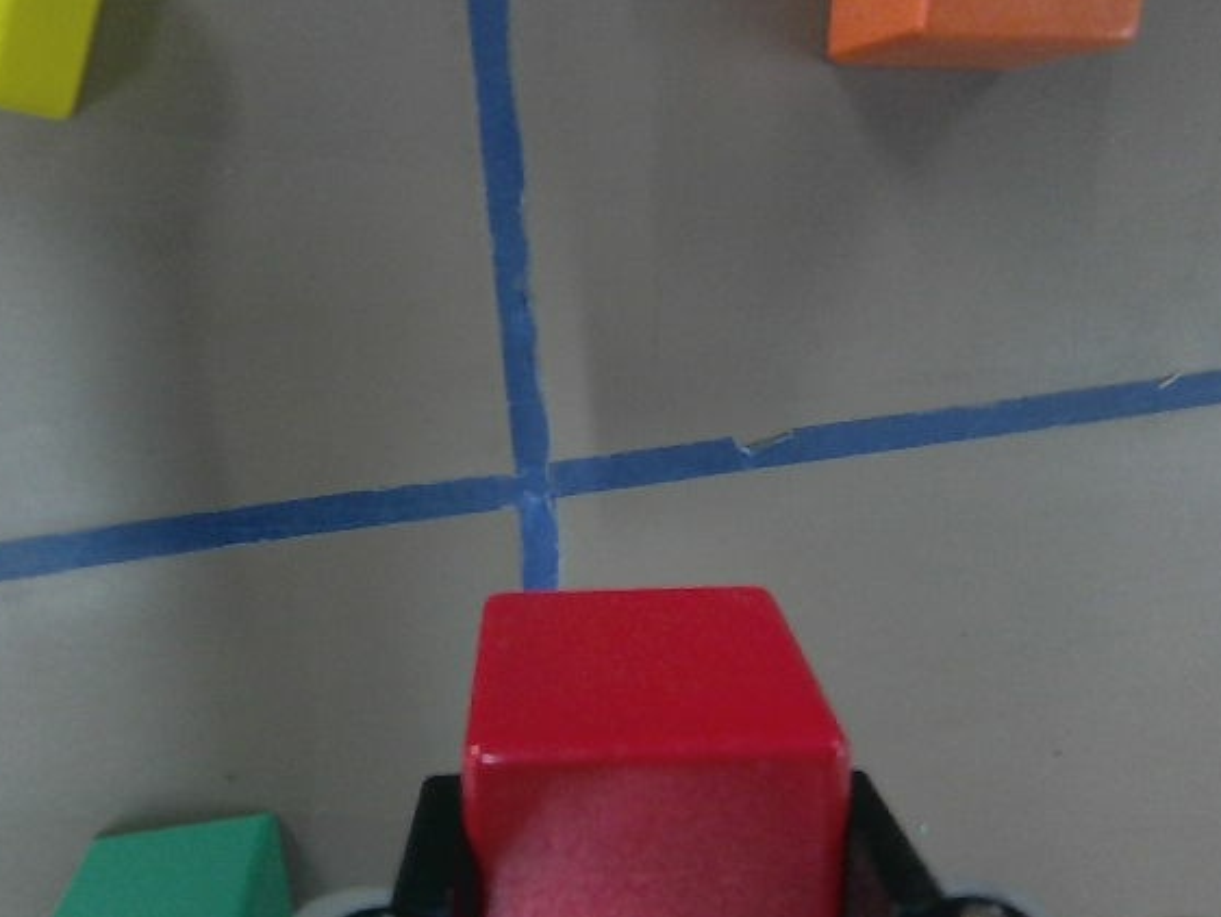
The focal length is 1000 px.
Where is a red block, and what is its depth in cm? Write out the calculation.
Position in the image: (657, 772)
Endpoints: (463, 786), (848, 786)
Span in pixels = 848 - 463 = 385 px
Actual span ~ 5.2 cm
Distance = focal length * actual span / span in pixels = 1000 * 5.2 / 385 = 13.5 cm
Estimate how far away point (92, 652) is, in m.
0.259
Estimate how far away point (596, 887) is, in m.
0.138
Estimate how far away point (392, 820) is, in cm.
28.3
